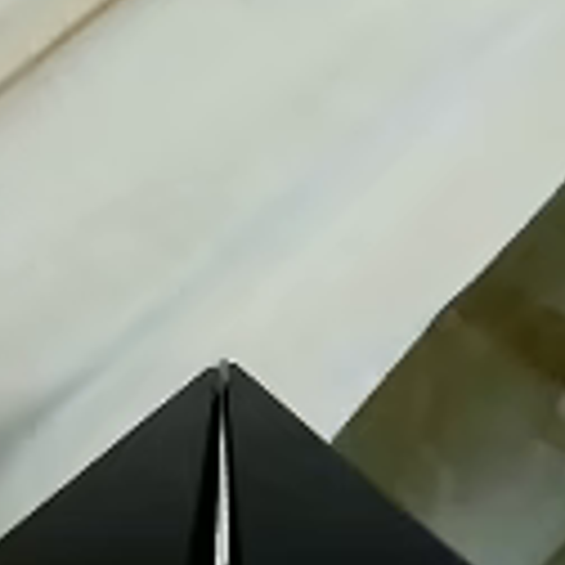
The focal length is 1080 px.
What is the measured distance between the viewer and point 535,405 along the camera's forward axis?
44.7 centimetres

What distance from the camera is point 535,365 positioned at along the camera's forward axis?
44.2 cm

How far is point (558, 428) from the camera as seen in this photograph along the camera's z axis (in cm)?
45.6

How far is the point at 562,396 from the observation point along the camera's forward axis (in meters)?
0.455
